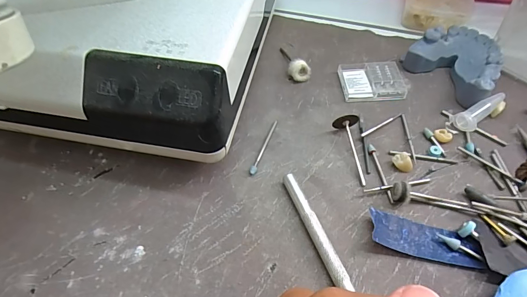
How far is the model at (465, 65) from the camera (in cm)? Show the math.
Endpoints: (412, 44), (490, 95)
Physical size ≈ 7.0 cm
Size in the image = sqrt((490 - 412)^2 + (95 - 44)^2) = 93 px
Focal length ≈ 340 px
Distance = focal length * physical size / size in the image = 340 * 7.0 / 93 = 25.6 cm
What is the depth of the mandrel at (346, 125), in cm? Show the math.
Endpoints: (355, 114), (362, 187)
Physical size ≈ 4.6 cm
Size in the image = sqrt((362 - 355)^2 + (187 - 114)^2) = 73 px
Distance = focal length * physical size / size in the image = 340 * 4.6 / 73 = 21.4 cm
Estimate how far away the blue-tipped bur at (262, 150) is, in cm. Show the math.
Endpoints: (274, 121), (251, 175)
Physical size ≈ 3.9 cm
Size in the image = sqrt((274 - 251)^2 + (175 - 121)^2) = 59 px
Distance = focal length * physical size / size in the image = 340 * 3.9 / 59 = 22.5 cm
